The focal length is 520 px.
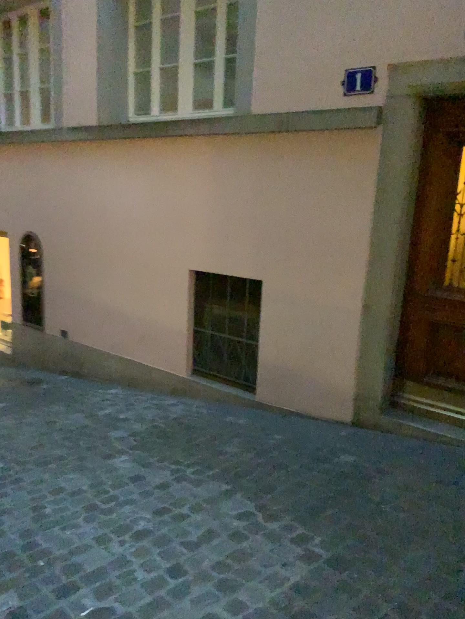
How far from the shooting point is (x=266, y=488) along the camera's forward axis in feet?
8.91

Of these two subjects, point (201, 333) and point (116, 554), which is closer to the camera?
point (116, 554)

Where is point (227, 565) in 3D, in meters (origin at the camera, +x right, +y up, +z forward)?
(-0.02, -1.07, 2.10)

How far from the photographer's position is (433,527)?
7.53 ft

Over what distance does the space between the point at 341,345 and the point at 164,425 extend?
1402 mm

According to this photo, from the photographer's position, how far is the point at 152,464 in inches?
122

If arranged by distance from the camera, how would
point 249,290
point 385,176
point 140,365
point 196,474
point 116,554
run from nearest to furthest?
1. point 116,554
2. point 196,474
3. point 385,176
4. point 249,290
5. point 140,365

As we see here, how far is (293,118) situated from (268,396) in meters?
2.02

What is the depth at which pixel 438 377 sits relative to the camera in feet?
11.2

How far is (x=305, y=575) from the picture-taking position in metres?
2.02

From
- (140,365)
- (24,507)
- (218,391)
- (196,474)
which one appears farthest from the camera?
(140,365)

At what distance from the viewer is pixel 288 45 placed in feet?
11.4

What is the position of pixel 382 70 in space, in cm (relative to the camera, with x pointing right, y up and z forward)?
(91, 141, 312)

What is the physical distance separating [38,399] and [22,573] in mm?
2575

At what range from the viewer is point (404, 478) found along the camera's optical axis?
274 centimetres

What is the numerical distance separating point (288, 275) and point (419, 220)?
0.95 meters

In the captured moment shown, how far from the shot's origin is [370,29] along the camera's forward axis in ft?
10.3

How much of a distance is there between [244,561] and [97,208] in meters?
3.65

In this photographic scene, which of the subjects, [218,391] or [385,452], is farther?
[218,391]

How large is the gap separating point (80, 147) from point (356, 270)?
119 inches

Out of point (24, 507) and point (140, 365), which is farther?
point (140, 365)

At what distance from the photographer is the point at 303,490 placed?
105 inches

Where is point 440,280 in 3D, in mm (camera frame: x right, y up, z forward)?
(1349, 143, 3328)
